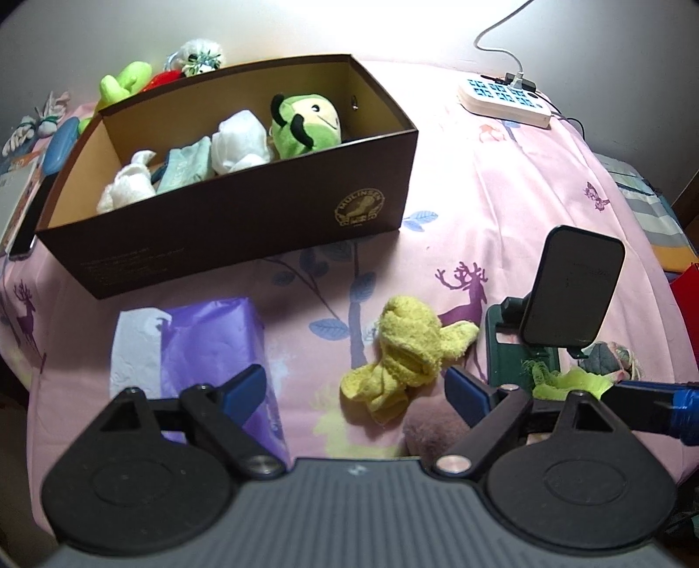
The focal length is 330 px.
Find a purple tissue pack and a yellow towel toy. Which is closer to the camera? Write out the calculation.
Purple tissue pack: at (201, 349), depth ≈ 16.7 cm
Yellow towel toy: at (406, 349), depth ≈ 19.8 cm
Compare the depths: 16.7 < 19.8
Closer: purple tissue pack
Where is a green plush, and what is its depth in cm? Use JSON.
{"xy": [306, 131], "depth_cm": 28.4}
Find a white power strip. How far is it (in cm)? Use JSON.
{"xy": [502, 101], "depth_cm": 43.5}
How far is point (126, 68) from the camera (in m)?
0.39
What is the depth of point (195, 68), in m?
0.42
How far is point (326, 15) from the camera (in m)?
0.45
